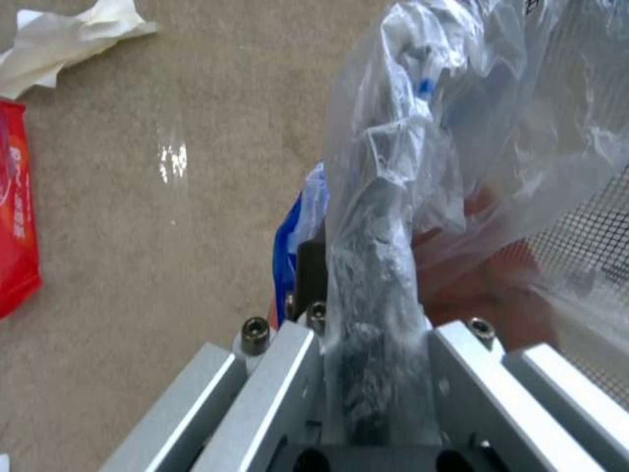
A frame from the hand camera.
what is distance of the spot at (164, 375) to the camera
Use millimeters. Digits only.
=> 401
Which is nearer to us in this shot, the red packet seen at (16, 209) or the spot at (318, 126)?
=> red packet seen at (16, 209)
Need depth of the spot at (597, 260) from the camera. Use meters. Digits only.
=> 0.182
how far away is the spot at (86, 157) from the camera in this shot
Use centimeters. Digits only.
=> 45.8
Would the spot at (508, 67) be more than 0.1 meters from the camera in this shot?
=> Yes.
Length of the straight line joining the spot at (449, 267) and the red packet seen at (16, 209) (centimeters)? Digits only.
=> 47.2
